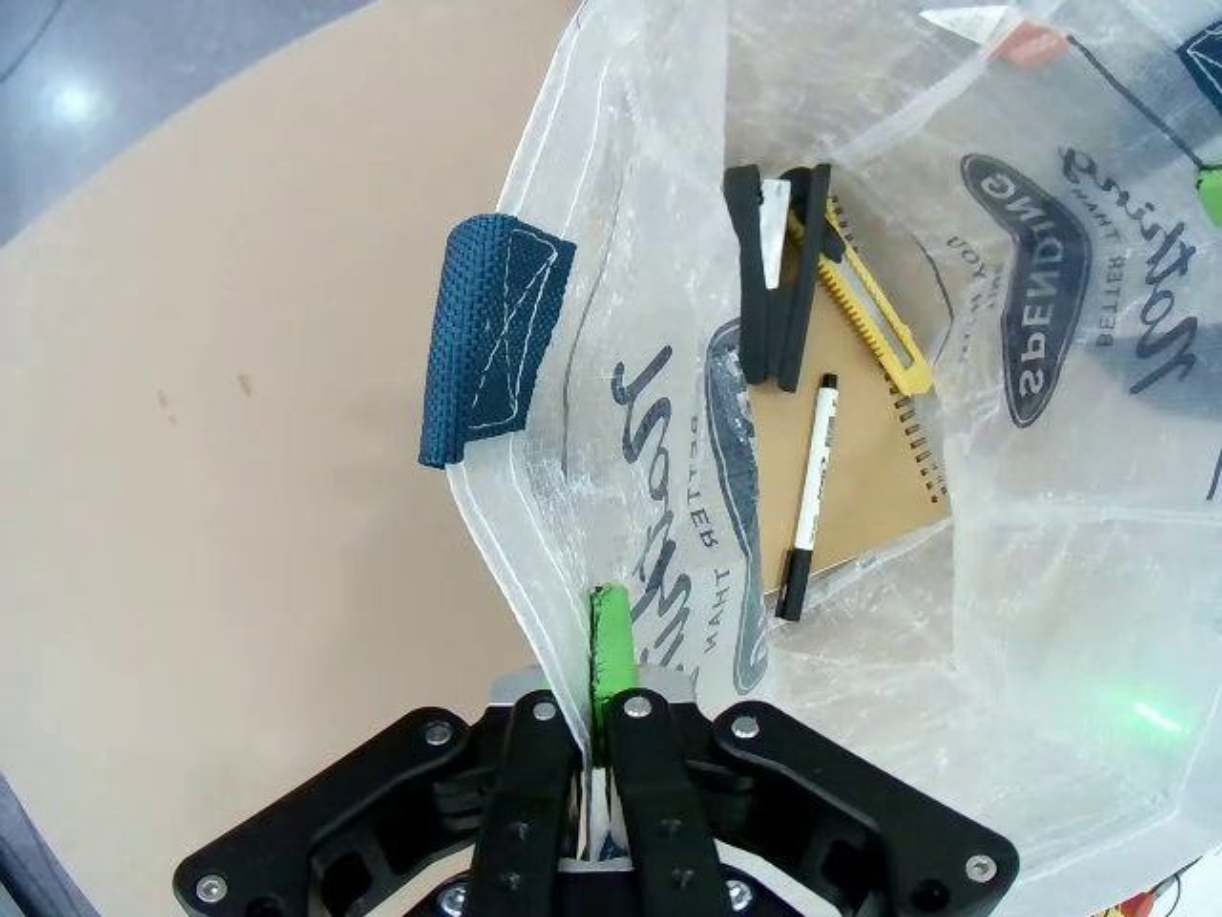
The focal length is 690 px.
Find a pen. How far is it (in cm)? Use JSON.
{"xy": [806, 501], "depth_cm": 35.8}
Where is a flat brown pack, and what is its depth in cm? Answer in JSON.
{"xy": [869, 461], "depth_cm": 37.2}
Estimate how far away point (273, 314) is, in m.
0.35
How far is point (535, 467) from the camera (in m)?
0.13
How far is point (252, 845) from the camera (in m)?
0.07
